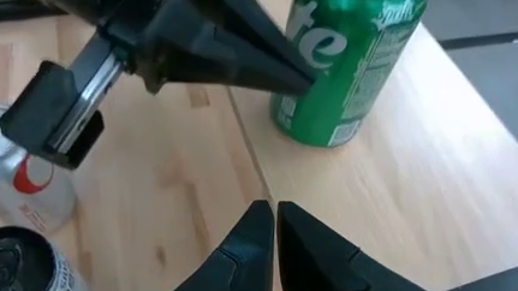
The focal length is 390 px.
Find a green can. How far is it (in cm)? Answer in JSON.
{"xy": [358, 7], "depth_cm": 18.2}
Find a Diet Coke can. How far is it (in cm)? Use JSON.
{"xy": [24, 186], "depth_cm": 29.4}
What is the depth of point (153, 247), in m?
0.36
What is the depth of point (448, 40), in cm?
190.2
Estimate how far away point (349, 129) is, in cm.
25.1
